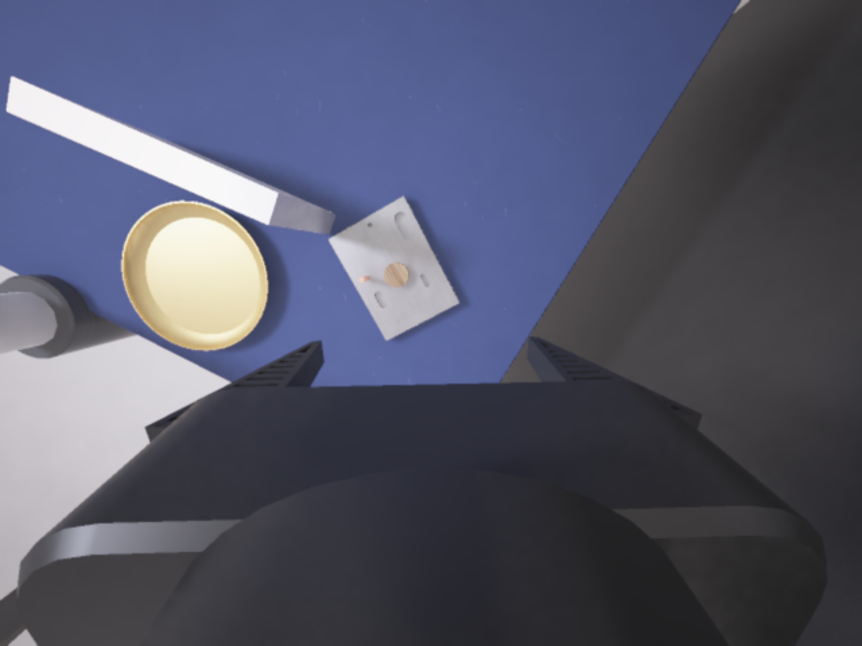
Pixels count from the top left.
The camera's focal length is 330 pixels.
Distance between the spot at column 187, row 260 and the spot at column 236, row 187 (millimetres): 181 mm
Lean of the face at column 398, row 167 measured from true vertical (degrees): 90°
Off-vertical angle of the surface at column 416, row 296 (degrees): 90°
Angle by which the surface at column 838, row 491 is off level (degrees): 90°
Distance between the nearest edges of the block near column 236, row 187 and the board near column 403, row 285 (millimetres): 6 mm
